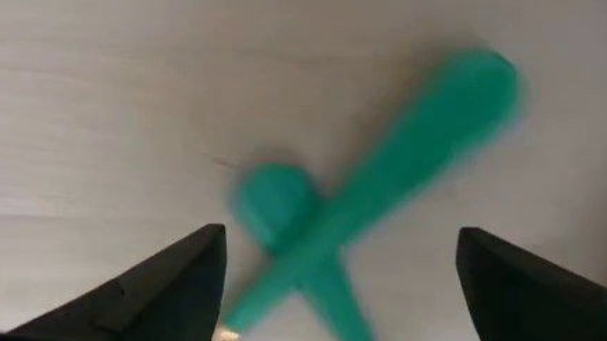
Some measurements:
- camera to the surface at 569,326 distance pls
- ~7.0 centimetres
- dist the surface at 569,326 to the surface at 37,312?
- ~14.4 centimetres
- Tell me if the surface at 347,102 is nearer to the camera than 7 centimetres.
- no
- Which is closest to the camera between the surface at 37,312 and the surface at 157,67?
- the surface at 157,67
